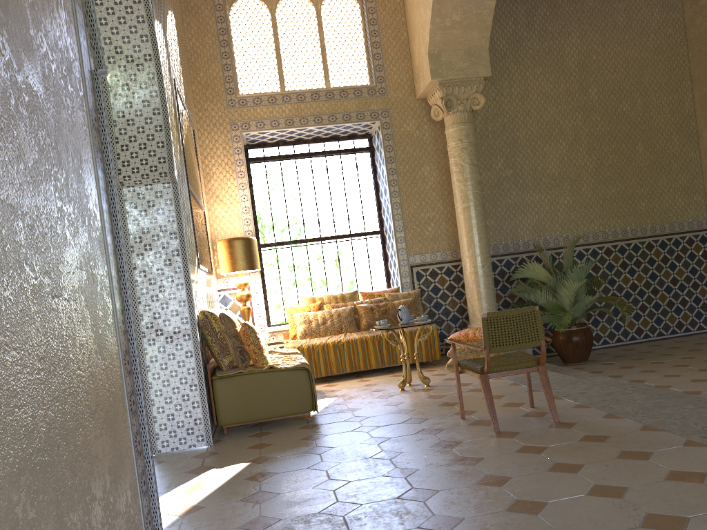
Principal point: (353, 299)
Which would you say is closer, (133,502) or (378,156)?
(133,502)

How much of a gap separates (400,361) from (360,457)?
540cm

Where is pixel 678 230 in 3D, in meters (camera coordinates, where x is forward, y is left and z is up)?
(13.54, -7.19, 1.53)

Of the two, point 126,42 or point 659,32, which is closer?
point 126,42

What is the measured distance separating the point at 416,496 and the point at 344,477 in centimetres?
88

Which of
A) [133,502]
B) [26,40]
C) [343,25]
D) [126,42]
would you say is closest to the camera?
[26,40]

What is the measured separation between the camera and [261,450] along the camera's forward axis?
21.8 ft

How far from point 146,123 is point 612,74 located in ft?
34.7

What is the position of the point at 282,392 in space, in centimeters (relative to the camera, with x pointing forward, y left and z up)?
(763, 88, -116)

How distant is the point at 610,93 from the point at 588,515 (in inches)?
466

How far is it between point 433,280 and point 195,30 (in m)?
6.87

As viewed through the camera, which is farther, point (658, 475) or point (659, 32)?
point (659, 32)

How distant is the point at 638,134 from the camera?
13.4 meters

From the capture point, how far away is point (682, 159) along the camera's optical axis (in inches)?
534

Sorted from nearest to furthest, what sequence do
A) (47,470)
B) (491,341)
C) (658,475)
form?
(47,470), (658,475), (491,341)

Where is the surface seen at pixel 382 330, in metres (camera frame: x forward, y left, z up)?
(11.55, -0.55, -0.60)

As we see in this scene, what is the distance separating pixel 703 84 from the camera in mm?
13285

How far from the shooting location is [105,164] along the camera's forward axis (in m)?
3.67

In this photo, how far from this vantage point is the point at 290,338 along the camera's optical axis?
38.5 ft

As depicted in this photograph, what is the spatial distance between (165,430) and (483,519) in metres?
4.31

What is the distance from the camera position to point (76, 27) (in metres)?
3.38

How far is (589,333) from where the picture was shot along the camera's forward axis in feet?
37.9

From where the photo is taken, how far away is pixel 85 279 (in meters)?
2.92
